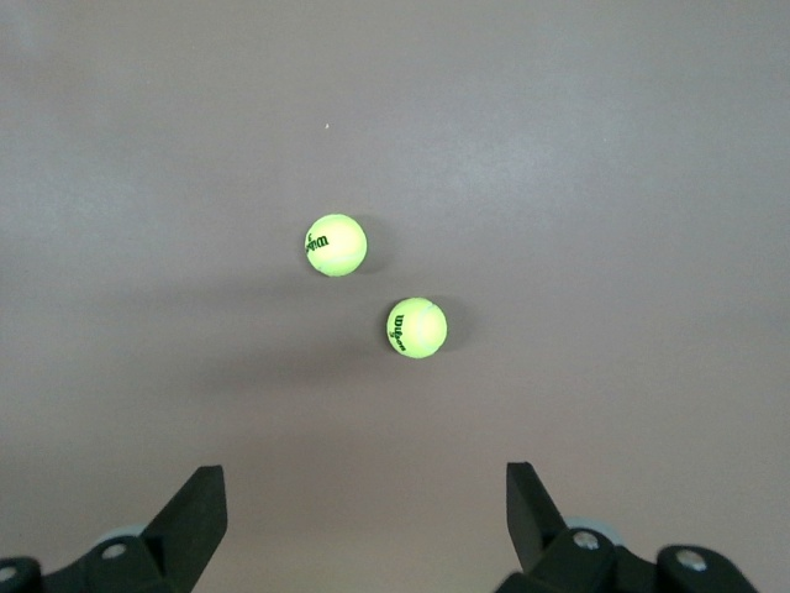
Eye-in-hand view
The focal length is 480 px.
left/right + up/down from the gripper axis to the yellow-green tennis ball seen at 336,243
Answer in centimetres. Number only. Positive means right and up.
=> -5.0, 7.7
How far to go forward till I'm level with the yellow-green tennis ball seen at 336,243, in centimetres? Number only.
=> 35.0
